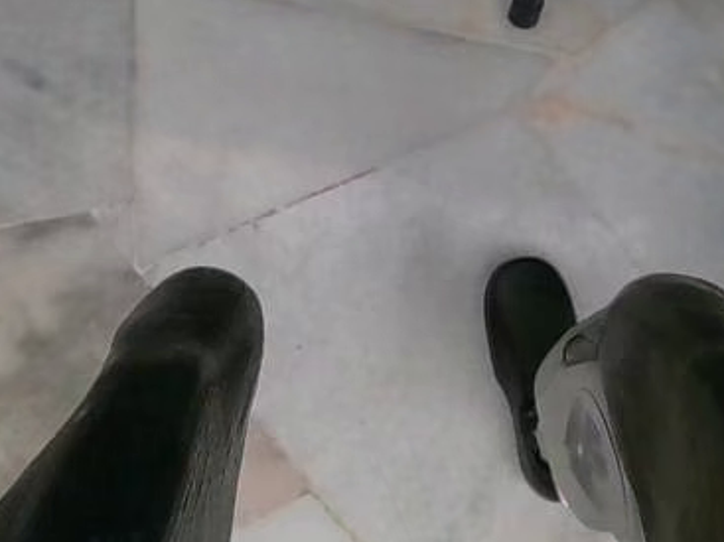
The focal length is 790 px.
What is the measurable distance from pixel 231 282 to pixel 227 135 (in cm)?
54.2

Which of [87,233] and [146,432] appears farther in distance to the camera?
[87,233]

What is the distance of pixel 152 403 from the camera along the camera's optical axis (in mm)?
68

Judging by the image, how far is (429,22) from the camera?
605 millimetres

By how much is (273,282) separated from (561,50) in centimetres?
28.4

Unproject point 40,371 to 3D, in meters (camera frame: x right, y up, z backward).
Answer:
(-0.260, -0.082, -0.643)

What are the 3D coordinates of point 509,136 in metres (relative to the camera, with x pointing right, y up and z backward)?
(0.114, 0.102, -0.608)

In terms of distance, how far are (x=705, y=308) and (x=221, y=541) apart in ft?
0.196

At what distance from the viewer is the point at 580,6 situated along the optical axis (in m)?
0.597

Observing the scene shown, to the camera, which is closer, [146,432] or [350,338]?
[146,432]

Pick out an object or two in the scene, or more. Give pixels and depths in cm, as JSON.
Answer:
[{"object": "floor", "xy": [334, 103], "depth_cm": 61.4}]

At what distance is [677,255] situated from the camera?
0.607m

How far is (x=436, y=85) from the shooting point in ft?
1.996

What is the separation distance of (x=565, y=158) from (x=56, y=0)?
1.357ft

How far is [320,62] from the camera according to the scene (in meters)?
0.613

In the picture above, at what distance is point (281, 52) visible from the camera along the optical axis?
2.014 feet

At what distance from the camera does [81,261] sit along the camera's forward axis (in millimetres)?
634
